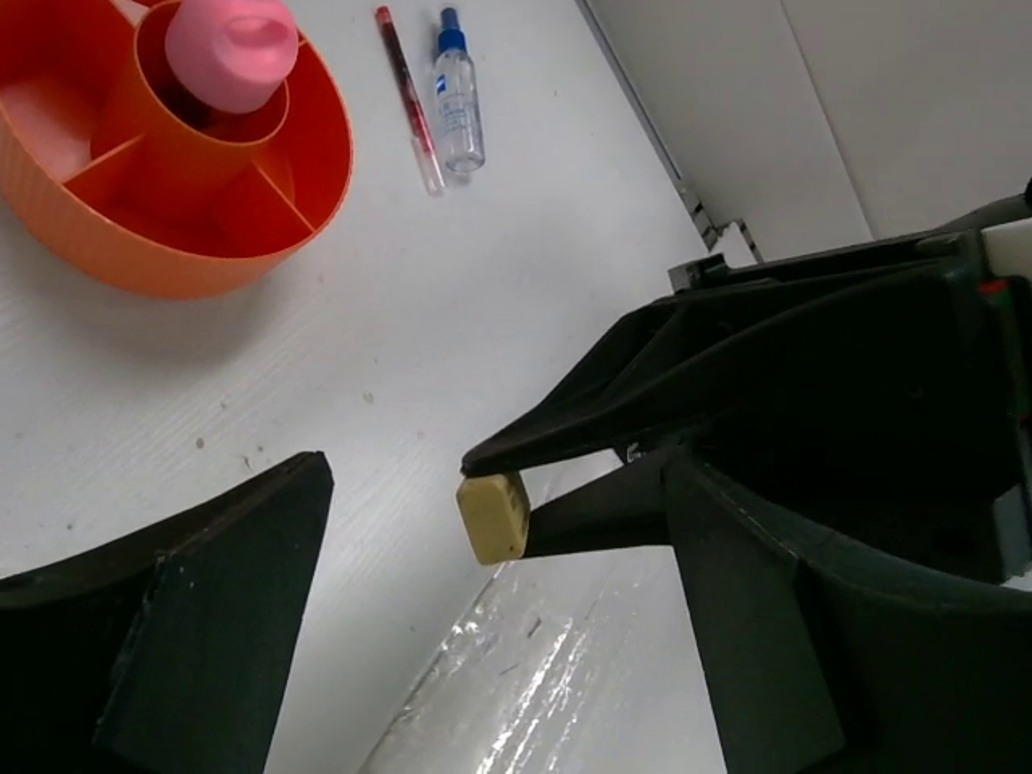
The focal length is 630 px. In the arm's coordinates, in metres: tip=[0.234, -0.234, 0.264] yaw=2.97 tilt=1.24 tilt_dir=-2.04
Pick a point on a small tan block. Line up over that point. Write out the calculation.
Small tan block: pixel (492, 500)
Spot straight below the gripper: (200, 513)
Offset right in the image ≈ 0.010 m
Offset up in the image ≈ -0.006 m, after correcting for the viewing angle (in raw pixels, the point is above the landing spot)
Image right, in the arm's axes = (cos(yaw), sin(yaw)) = (cos(2.97), sin(2.97)) = (-0.985, 0.171)
Image up, in the arm's axes = (-sin(yaw), cos(yaw)) = (-0.171, -0.985)
Move = offset right × image right + offset up × image up = 0.010 × (-0.985, 0.171) + (-0.006) × (-0.171, -0.985) = (-0.009, 0.008) m
New position = tip + move = (0.234, -0.234) + (-0.009, 0.008) = (0.225, -0.226) m
Length of the move = √((-0.009)² + 0.008²) = 0.012 m
Already lined up (within 0.02 m)? 0.012 < 0.02, so yes
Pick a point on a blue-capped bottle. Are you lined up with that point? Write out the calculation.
Blue-capped bottle: pixel (460, 136)
Spot straight below the gripper: (200, 513)
Offset right in the image ≈ 0.145 m
Offset up in the image ≈ 0.286 m
Image right, in the arm's axes = (cos(yaw), sin(yaw)) = (cos(2.97), sin(2.97)) = (-0.985, 0.171)
Image up, in the arm's axes = (-sin(yaw), cos(yaw)) = (-0.171, -0.985)
Move = offset right × image right + offset up × image up = 0.145 × (-0.985, 0.171) + 0.286 × (-0.171, -0.985) = (-0.192, -0.257) m
New position = tip + move = (0.234, -0.234) + (-0.192, -0.257) = (0.042, -0.491) m
Length of the move = √((-0.192)² + (-0.257)²) = 0.321 m
Lined up (within 0.02 m)? 0.321 ≥ 0.02, so no
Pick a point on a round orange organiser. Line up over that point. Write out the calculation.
Round orange organiser: pixel (170, 205)
Spot straight below the gripper: (200, 513)
Offset right in the image ≈ -0.044 m
Offset up in the image ≈ 0.142 m
Image right, in the arm's axes = (cos(yaw), sin(yaw)) = (cos(2.97), sin(2.97)) = (-0.985, 0.171)
Image up, in the arm's axes = (-sin(yaw), cos(yaw)) = (-0.171, -0.985)
Move = offset right × image right + offset up × image up = -0.044 × (-0.985, 0.171) + 0.142 × (-0.171, -0.985) = (0.019, -0.147) m
New position = tip + move = (0.234, -0.234) + (0.019, -0.147) = (0.253, -0.381) m
Length of the move = √(0.019² + (-0.147)²) = 0.148 m
Already lined up (within 0.02 m)? 0.148 ≥ 0.02, so no
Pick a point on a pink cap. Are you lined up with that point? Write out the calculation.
Pink cap: pixel (231, 49)
Spot straight below the gripper: (200, 513)
Offset right in the image ≈ -0.048 m, after correcting for the viewing angle (in raw pixels, the point is right of the landing spot)
Offset up in the image ≈ 0.158 m
Image right, in the arm's axes = (cos(yaw), sin(yaw)) = (cos(2.97), sin(2.97)) = (-0.985, 0.171)
Image up, in the arm's axes = (-sin(yaw), cos(yaw)) = (-0.171, -0.985)
Move = offset right × image right + offset up × image up = -0.048 × (-0.985, 0.171) + 0.158 × (-0.171, -0.985) = (0.020, -0.164) m
New position = tip + move = (0.234, -0.234) + (0.020, -0.164) = (0.254, -0.398) m
Length of the move = √(0.020² + (-0.164)²) = 0.165 m
Lined up (within 0.02 m)? 0.165 ≥ 0.02, so no
